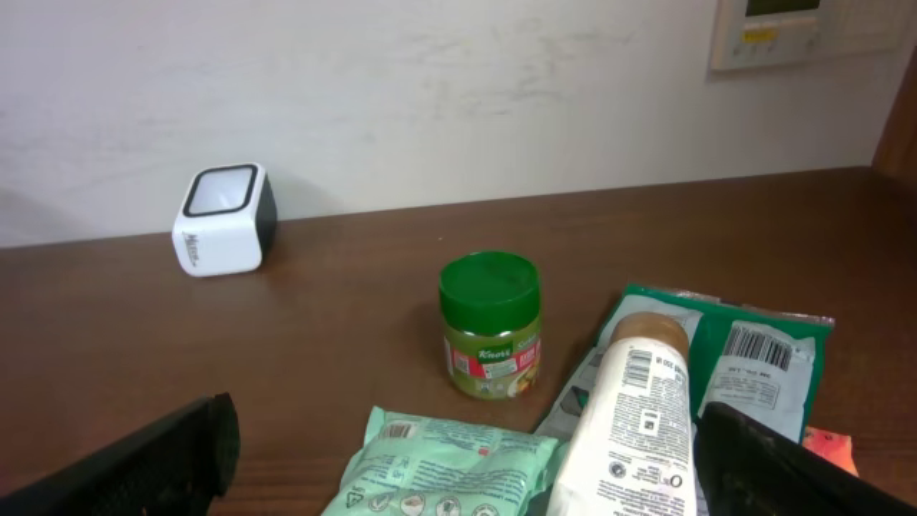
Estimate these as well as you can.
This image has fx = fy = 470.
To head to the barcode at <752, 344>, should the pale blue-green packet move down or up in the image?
up
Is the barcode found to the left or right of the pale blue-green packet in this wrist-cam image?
right
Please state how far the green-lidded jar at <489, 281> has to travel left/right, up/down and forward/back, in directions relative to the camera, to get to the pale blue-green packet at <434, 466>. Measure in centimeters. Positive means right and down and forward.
(-3.2, 9.4, -5.3)
